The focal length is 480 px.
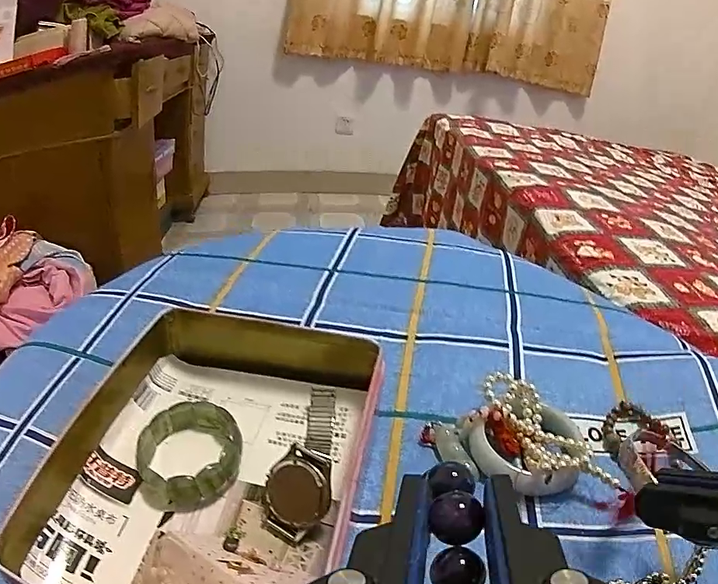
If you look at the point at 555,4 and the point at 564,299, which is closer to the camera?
the point at 564,299

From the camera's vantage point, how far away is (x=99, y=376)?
28.9cm

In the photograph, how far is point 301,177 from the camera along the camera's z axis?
2322 mm

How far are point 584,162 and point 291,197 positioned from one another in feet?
5.008

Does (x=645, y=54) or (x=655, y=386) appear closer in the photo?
(x=655, y=386)

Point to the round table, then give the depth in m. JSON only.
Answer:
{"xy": [463, 328], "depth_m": 0.359}

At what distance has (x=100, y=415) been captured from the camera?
231 millimetres

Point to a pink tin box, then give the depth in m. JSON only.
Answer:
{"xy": [57, 515], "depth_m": 0.187}

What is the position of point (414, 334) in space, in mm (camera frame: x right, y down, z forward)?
(41, 32, 353)

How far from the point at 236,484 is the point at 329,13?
210.0cm

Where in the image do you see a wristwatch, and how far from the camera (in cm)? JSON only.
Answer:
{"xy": [299, 492], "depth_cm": 20.8}

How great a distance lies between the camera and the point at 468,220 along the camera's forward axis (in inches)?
38.54

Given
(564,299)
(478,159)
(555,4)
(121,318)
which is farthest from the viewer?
(555,4)

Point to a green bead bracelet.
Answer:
(186,452)

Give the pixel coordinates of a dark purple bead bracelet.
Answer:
[457, 562]

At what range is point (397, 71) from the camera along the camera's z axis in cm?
208.7

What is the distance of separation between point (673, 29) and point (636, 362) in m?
2.568

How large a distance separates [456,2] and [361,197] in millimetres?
1059

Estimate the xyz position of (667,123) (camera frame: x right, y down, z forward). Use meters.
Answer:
(1.659, -1.035, 2.175)

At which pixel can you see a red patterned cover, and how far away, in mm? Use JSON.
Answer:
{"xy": [680, 250], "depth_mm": 589}

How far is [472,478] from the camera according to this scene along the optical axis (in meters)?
0.119

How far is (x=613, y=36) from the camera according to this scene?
193.8cm

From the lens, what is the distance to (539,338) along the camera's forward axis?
353 mm
